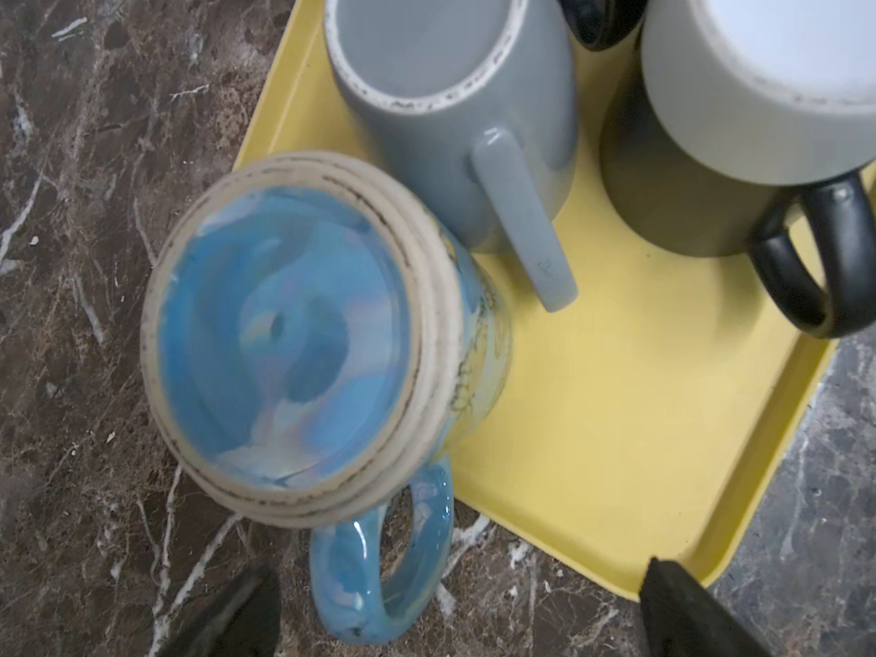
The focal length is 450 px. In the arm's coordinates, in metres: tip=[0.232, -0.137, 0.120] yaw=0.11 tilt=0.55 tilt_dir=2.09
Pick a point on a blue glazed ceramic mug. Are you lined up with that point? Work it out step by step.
Blue glazed ceramic mug: at (324, 340)
Going straight down, the gripper lands at: (519, 458)
Offset right in the image ≈ -0.030 m
Offset up in the image ≈ 0.048 m
Image right, in the arm's axes = (cos(yaw), sin(yaw)) = (cos(0.11), sin(0.11)) = (0.994, 0.110)
Image up, in the arm's axes = (-sin(yaw), cos(yaw)) = (-0.110, 0.994)
Move = offset right · image right + offset up · image up = -0.030 · (0.994, 0.110) + 0.048 · (-0.110, 0.994) = (-0.035, 0.044) m
Target = tip + move = (0.232, -0.137) + (-0.035, 0.044) = (0.197, -0.093) m
Distance to move = √((-0.035)² + 0.044²) = 0.056 m
Lined up (within 0.02 m)? 0.056 ≥ 0.02, so no
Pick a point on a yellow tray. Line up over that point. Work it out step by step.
Yellow tray: at (620, 457)
Going straight down, the gripper lands at: (519, 458)
Offset right in the image ≈ 0.044 m
Offset up in the image ≈ 0.002 m
Image right, in the arm's axes = (cos(yaw), sin(yaw)) = (cos(0.11), sin(0.11)) = (0.994, 0.110)
Image up, in the arm's axes = (-sin(yaw), cos(yaw)) = (-0.110, 0.994)
Move = offset right · image right + offset up · image up = 0.044 · (0.994, 0.110) + 0.002 · (-0.110, 0.994) = (0.044, 0.007) m
Target = tip + move = (0.232, -0.137) + (0.044, 0.007) = (0.276, -0.130) m
Distance to move = √(0.044² + 0.007²) = 0.045 m
Already lined up (within 0.02 m)? 0.045 ≥ 0.02, so no
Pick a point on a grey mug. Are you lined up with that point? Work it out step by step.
Grey mug: at (450, 54)
Going straight down, the gripper lands at: (519, 458)
Offset right in the image ≈ -0.005 m
Offset up in the image ≈ 0.113 m
Image right, in the arm's axes = (cos(yaw), sin(yaw)) = (cos(0.11), sin(0.11)) = (0.994, 0.110)
Image up, in the arm's axes = (-sin(yaw), cos(yaw)) = (-0.110, 0.994)
Move = offset right · image right + offset up · image up = -0.005 · (0.994, 0.110) + 0.113 · (-0.110, 0.994) = (-0.017, 0.112) m
Target = tip + move = (0.232, -0.137) + (-0.017, 0.112) = (0.215, -0.025) m
Distance to move = √((-0.017)² + 0.112²) = 0.113 m
Lined up (within 0.02 m)? 0.113 ≥ 0.02, so no
